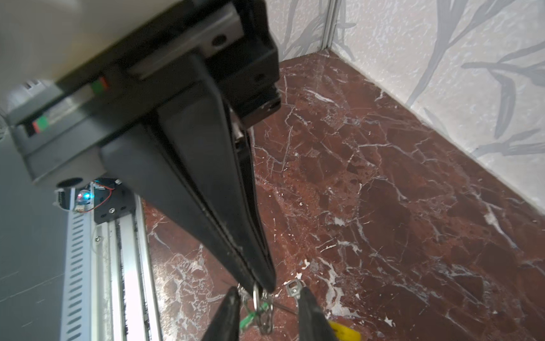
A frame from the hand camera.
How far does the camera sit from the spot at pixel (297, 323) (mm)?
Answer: About 317 mm.
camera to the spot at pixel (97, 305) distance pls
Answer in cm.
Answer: About 31.8 cm.
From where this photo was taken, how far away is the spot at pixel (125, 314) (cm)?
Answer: About 31.6 cm.
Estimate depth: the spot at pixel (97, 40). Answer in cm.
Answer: About 6.6 cm.
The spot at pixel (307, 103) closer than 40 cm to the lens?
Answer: No.
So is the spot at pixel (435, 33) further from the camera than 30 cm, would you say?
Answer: Yes.
